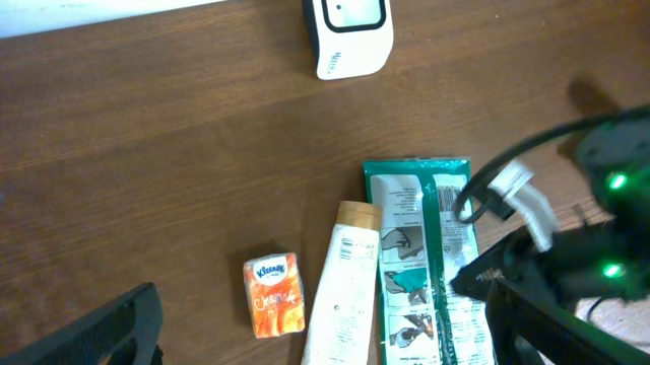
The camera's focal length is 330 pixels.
In the gripper's forward direction, the gap from the tips to the orange box at (271, 277) measures 187 millimetres.
Along the gripper's pointing direction, the barcode at (448, 192) lies ahead of the fingertips by 283 millimetres.
To center on the barcode at (448, 192), the arm must translate right.
To grasp the orange box at (271, 277), the jaws have to slide left.
